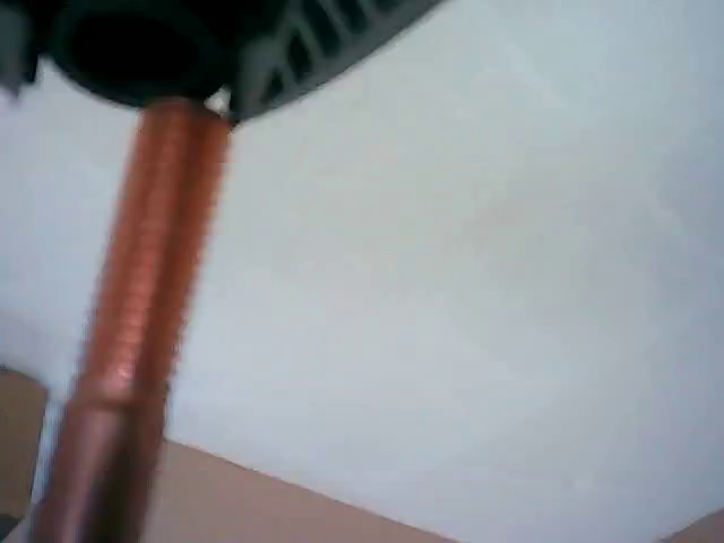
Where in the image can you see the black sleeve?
(119, 51)

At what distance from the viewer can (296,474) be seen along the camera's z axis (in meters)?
0.203
